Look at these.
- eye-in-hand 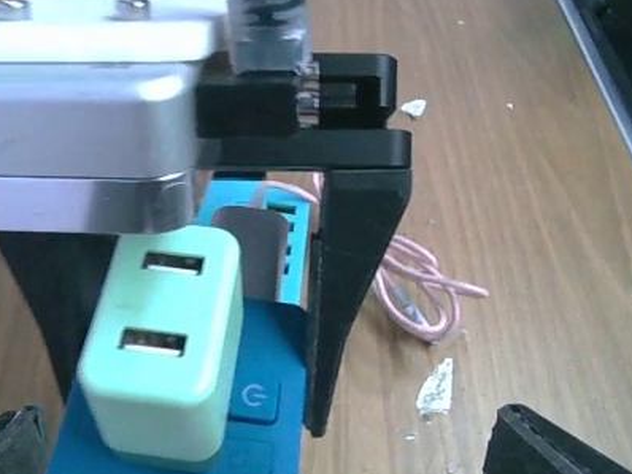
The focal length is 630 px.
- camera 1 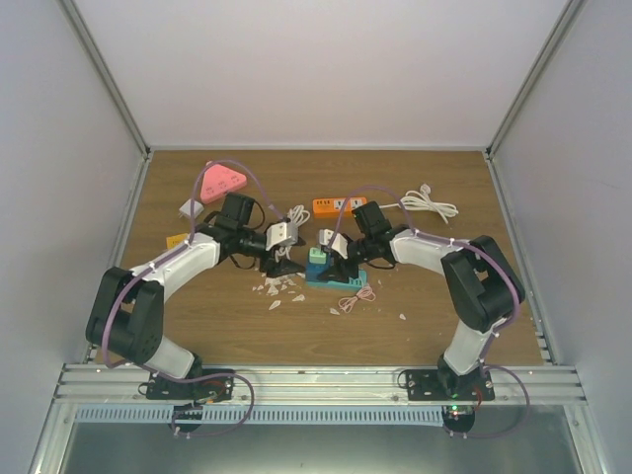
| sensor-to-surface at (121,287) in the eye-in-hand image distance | 12 cm |
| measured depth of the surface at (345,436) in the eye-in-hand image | 25 cm |
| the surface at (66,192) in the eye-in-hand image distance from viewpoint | 9 cm |
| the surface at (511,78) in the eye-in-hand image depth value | 40 cm |
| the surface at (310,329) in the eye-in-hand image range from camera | 16 cm |
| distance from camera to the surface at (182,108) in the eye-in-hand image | 9 cm |
